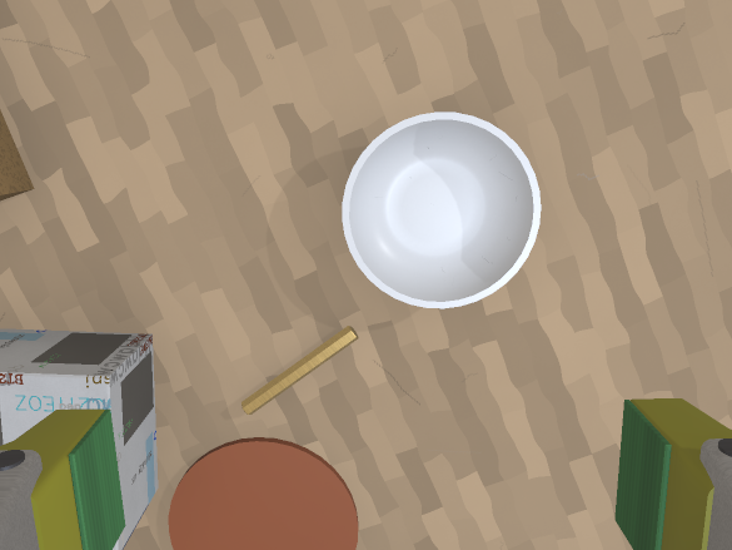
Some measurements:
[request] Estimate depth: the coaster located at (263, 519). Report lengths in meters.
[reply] 0.310 meters
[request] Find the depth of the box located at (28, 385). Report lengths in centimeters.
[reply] 24.1 centimeters
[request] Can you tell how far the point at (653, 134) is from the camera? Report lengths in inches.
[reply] 10.7 inches
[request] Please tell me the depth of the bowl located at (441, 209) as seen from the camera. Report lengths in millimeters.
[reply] 274 millimeters
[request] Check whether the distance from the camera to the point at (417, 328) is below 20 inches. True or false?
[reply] true
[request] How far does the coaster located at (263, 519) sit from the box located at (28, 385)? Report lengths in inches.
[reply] 5.2 inches
